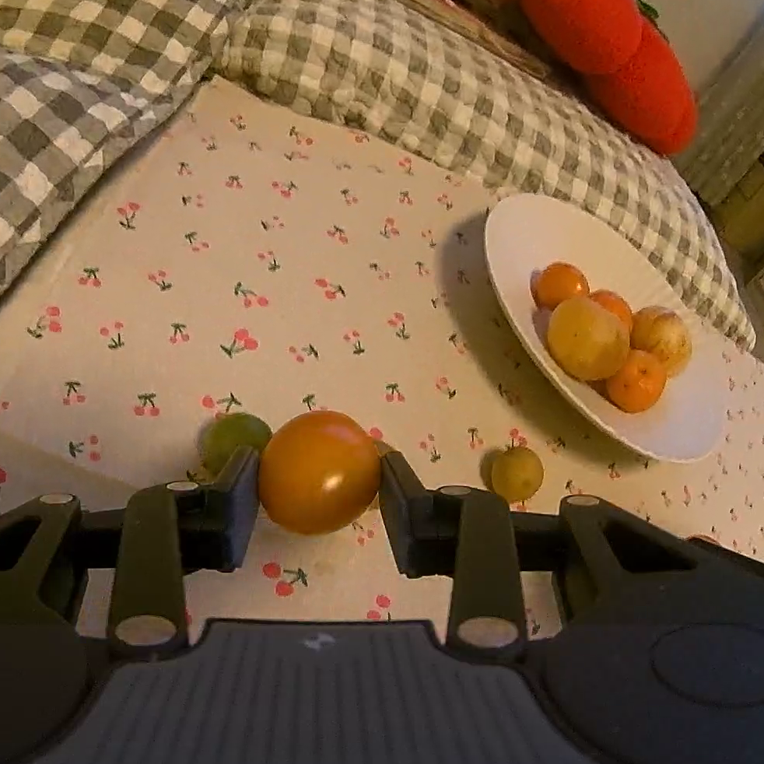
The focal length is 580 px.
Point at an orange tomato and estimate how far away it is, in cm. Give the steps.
Pixel: (320, 470)
Edges: (314, 535), (324, 410)
Apparent size = sqrt((324 - 314)^2 + (535 - 410)^2) = 125 px
Actual size: about 3.2 cm
Distance = focal length * actual size / apparent size = 580 * 3.2 / 125 = 14.8 cm
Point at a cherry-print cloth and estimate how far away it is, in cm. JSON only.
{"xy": [257, 263], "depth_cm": 29.6}
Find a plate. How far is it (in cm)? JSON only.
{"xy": [697, 432], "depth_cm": 30.3}
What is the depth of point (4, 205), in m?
0.207
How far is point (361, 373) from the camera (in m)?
0.278
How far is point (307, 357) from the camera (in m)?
0.272
